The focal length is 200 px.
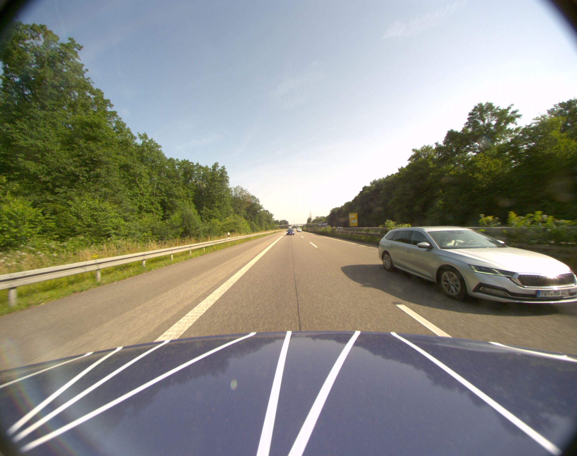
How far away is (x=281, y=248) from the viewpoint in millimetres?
16579

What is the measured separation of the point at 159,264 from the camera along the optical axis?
935 cm

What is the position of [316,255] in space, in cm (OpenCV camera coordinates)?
(159, 149, 1182)

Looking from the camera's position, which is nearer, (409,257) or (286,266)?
(409,257)

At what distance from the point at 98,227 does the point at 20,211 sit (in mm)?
5048

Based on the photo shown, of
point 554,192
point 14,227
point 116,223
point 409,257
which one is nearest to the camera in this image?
point 409,257

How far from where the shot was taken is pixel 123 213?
20.0 meters

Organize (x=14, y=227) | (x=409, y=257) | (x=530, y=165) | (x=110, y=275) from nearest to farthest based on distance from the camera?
(x=409, y=257) → (x=110, y=275) → (x=14, y=227) → (x=530, y=165)

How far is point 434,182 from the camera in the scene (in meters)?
50.8

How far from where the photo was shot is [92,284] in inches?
250

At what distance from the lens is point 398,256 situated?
6464 millimetres

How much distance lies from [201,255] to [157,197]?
5590 cm

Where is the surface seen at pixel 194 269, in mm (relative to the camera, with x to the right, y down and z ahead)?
(-4151, 1728, 8818)

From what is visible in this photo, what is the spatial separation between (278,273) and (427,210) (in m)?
57.8

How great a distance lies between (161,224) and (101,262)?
24.8 m

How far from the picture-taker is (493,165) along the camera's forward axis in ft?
119

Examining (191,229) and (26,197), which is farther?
(191,229)

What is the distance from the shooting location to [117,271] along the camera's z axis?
25.9ft

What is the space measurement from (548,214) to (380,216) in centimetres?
5045

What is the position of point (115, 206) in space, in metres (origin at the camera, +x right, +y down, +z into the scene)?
(-17.47, -2.32, 20.31)

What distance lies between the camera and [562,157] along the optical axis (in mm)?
27509

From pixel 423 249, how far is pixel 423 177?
61107mm

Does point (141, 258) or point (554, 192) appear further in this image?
point (554, 192)
